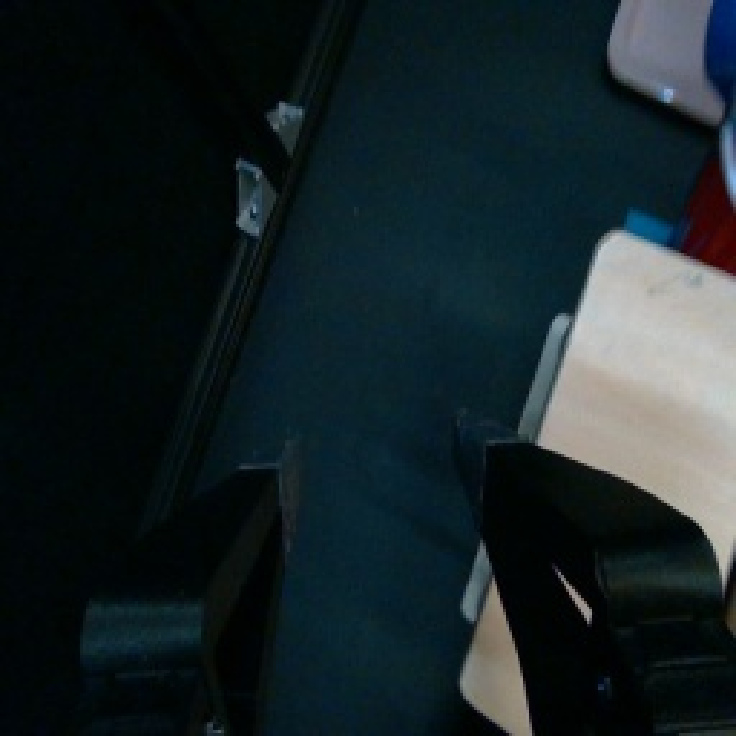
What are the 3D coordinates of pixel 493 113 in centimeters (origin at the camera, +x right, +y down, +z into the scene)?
(9.8, -15.0, 35.0)

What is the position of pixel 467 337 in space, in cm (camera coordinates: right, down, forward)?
(7.2, -1.7, 32.9)

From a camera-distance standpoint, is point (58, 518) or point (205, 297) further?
point (205, 297)

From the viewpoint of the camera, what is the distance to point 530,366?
1.043ft

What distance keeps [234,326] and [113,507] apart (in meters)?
0.136

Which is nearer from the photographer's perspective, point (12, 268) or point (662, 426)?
point (662, 426)

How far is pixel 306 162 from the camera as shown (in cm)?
37.7

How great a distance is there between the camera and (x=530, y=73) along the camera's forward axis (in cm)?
34.8

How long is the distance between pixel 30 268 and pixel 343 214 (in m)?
0.211

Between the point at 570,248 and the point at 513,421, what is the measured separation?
0.103m

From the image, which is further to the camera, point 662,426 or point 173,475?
point 173,475

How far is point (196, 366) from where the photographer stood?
36.6 cm

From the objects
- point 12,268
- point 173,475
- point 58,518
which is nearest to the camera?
point 12,268

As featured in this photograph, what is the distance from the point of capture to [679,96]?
0.314 m

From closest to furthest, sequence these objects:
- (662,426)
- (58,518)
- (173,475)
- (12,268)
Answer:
(662,426) → (12,268) → (58,518) → (173,475)

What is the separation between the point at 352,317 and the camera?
349 millimetres

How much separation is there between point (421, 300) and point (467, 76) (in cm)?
14.4

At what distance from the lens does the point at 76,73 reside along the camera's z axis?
229 mm

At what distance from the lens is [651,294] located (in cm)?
19.8

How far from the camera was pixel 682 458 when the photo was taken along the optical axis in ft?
0.608

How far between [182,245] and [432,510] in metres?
0.232

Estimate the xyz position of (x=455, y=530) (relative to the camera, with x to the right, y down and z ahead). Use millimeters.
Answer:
(61, 85, 314)

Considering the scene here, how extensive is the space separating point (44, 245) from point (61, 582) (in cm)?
17.9
